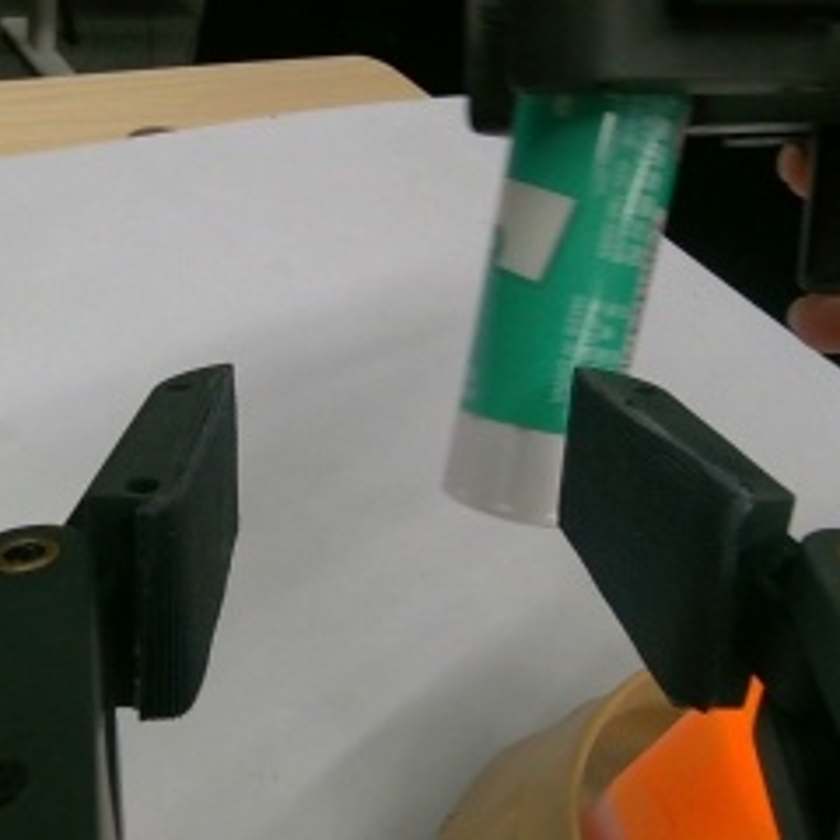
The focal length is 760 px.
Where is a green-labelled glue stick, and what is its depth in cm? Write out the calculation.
Location: (593, 145)
Opposite edges: (485, 286), (640, 316)
Span in the image = √((640 − 485)² + (316 − 286)²) = 158 px
Real span ≈ 2.4 cm
Depth = focal length × real span / span in the image = 760 × 2.4 / 158 = 11.5 cm
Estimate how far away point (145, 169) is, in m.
0.363
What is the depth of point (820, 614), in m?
0.062
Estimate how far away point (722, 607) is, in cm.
7.2
